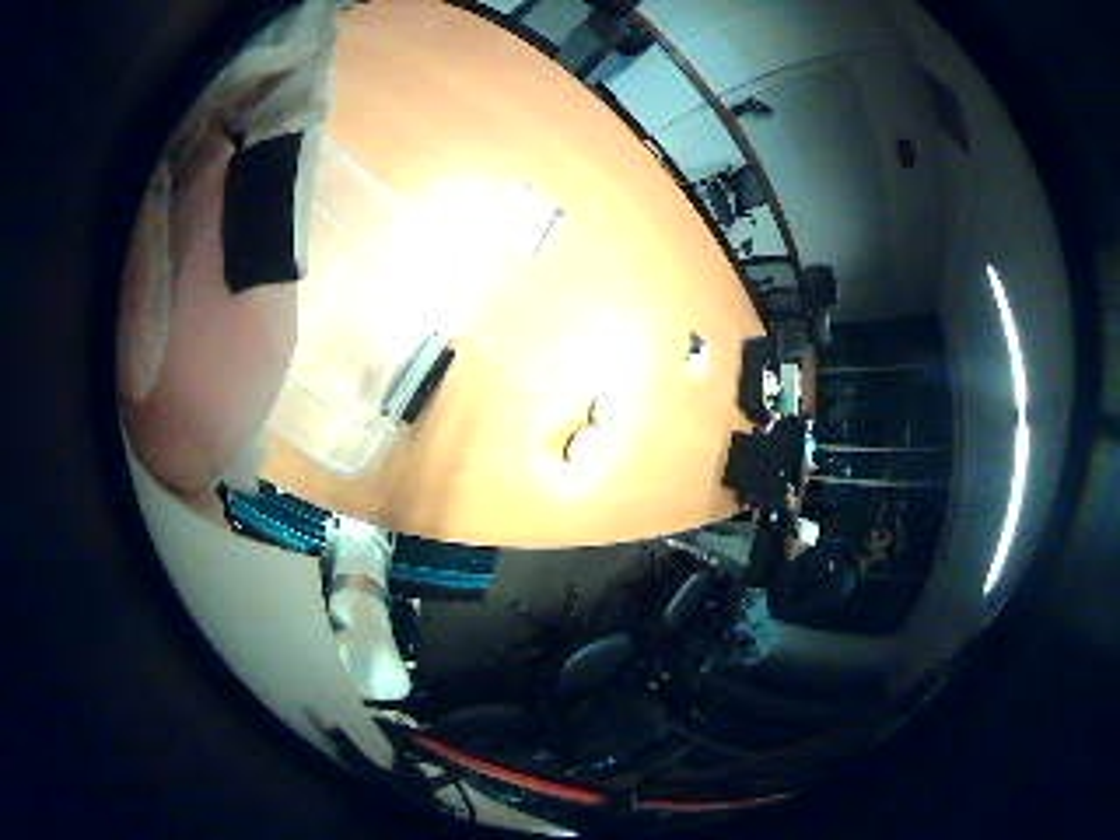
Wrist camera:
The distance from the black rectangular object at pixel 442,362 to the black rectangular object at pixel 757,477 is 1.275 m.
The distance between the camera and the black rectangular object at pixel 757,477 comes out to 0.988 m.
